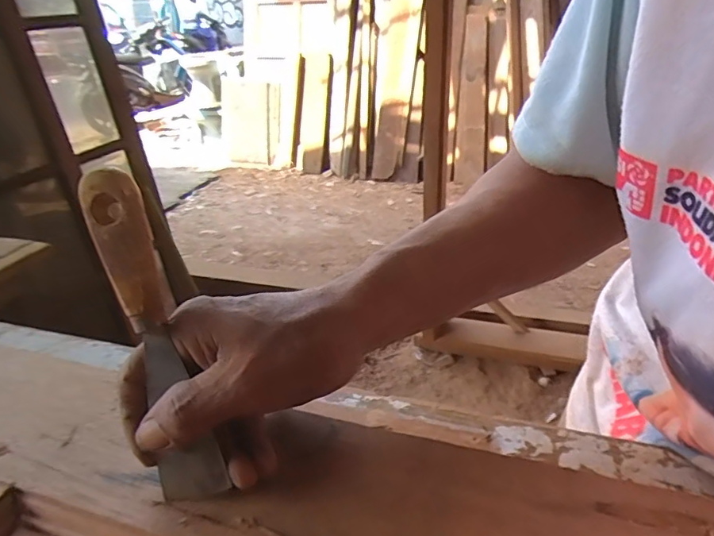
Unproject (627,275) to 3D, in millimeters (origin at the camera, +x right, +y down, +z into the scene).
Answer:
(239, 6, 439)

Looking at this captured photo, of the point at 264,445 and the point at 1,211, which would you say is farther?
the point at 1,211

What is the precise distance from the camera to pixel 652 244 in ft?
0.838

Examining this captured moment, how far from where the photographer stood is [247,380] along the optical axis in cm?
23.3

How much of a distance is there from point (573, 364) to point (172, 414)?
157.6 cm

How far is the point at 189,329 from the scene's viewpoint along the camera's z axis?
0.254m

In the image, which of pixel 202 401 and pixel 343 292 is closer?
pixel 202 401

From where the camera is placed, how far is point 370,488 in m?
0.256

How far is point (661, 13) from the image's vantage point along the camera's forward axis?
0.194 metres

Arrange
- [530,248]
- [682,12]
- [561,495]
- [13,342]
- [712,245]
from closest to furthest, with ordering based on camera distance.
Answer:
1. [682,12]
2. [712,245]
3. [561,495]
4. [530,248]
5. [13,342]

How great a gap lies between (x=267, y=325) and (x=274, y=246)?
7.375 feet

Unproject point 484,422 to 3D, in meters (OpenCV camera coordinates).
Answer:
(0.087, 0.105, 0.339)

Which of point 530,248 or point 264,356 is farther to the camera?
point 530,248

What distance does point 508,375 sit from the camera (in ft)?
4.989

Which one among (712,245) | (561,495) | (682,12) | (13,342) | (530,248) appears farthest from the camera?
(13,342)

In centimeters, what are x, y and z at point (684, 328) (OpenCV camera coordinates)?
(16.0, 2.9, 24.2)

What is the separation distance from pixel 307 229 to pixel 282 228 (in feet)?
0.470

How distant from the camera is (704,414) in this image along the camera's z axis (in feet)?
0.796

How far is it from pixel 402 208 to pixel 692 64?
2651mm

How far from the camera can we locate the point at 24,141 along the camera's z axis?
4.657ft

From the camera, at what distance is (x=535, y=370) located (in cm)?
154.9

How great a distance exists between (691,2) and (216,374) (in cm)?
24.9

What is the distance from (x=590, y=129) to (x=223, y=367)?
0.239m
